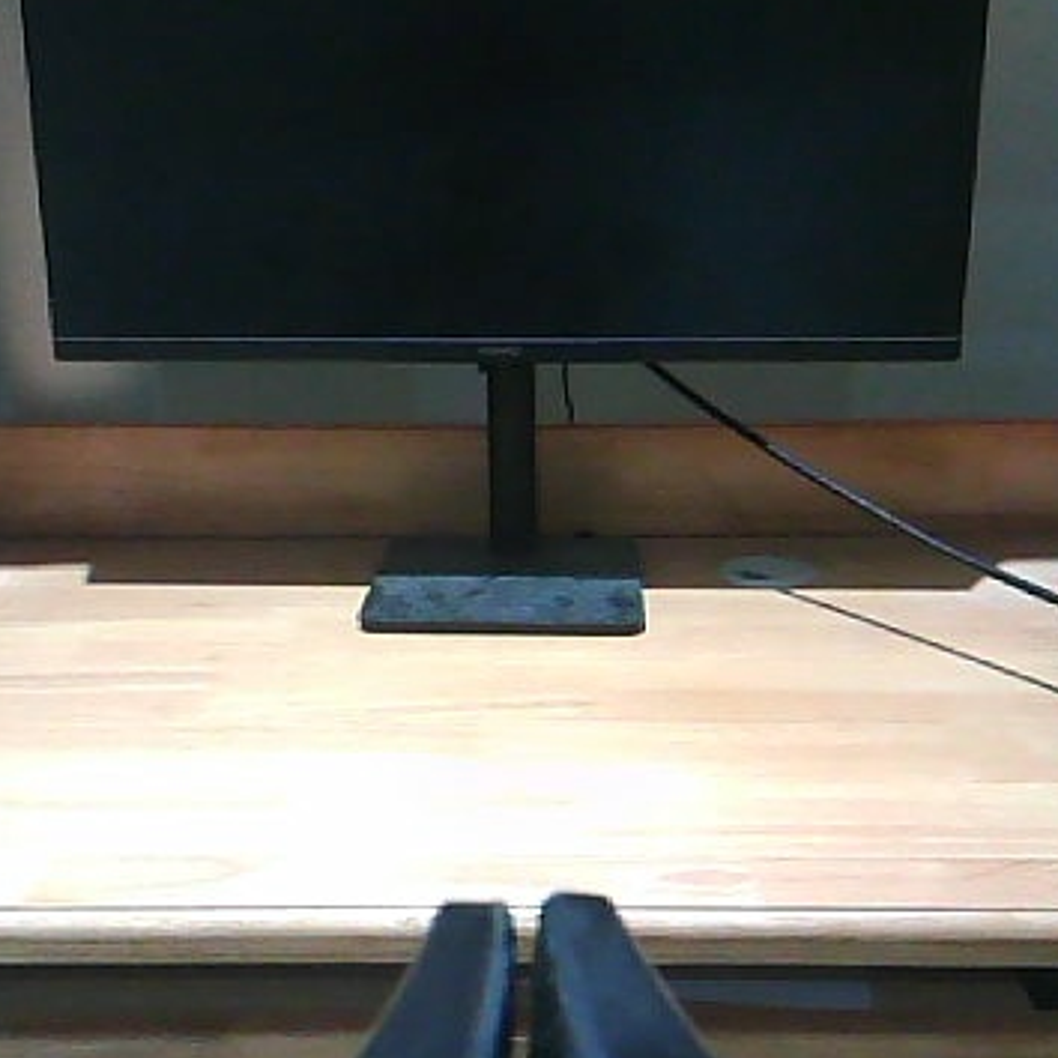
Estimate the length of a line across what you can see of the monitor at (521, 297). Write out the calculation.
Real span ≈ 51.8 cm
Endpoints: (52, 297), (960, 297)
Span in the image = 960 − 52 = 908 px
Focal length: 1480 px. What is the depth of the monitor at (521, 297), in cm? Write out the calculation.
Depth = focal length × real span / span in the image = 1480 × 51.8 / 908 = 84.4 cm
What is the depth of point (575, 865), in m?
0.607
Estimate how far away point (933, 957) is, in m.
0.588
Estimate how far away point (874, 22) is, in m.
0.796
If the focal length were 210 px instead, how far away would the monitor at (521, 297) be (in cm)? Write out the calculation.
Depth = focal length × real span / span in the image = 210 × 51.8 / 908 = 12.0 cm
